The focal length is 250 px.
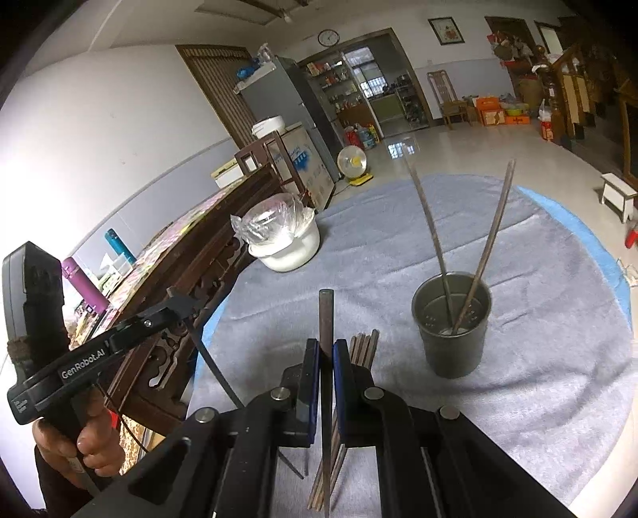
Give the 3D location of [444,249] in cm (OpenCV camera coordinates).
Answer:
(22.0, -5.8, 40.4)

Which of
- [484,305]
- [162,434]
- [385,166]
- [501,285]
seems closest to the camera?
[484,305]

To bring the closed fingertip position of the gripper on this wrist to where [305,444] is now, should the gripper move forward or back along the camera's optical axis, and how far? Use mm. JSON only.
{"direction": "back", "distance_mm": 64}

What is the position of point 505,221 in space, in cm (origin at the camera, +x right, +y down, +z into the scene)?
(35.9, -11.9, 37.5)

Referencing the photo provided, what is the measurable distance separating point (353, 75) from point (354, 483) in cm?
492.0

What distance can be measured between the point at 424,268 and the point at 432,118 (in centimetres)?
447.4

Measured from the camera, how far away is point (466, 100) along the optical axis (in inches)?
106.66

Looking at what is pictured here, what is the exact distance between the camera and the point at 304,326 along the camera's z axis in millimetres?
427

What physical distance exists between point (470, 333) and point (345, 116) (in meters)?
4.592

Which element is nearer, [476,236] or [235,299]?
[476,236]

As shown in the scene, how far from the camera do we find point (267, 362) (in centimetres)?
39.8

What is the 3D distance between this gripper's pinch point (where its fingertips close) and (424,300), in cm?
15.7

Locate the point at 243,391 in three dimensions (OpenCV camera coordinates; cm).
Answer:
(-13.4, 18.5, 36.8)

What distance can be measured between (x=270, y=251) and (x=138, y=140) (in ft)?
5.702

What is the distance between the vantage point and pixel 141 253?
104.0 cm

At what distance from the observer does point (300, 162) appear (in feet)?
6.722

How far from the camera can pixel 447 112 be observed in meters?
3.032

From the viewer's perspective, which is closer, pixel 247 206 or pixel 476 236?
pixel 476 236

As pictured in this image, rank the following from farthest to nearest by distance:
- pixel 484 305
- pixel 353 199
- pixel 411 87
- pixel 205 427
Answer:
1. pixel 411 87
2. pixel 353 199
3. pixel 484 305
4. pixel 205 427

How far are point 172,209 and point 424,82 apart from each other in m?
4.269

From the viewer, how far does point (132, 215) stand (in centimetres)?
120.6

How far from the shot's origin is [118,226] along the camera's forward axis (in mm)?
1110

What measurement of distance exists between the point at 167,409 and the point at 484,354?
63.8 cm

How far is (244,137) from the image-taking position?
2290mm

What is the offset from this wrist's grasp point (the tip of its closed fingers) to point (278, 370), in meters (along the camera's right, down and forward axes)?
(-0.074, 0.109, 0.246)

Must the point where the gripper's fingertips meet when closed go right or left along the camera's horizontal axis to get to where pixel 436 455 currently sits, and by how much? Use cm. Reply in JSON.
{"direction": "right", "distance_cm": 3.4}

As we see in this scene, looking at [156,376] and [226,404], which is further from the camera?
[156,376]
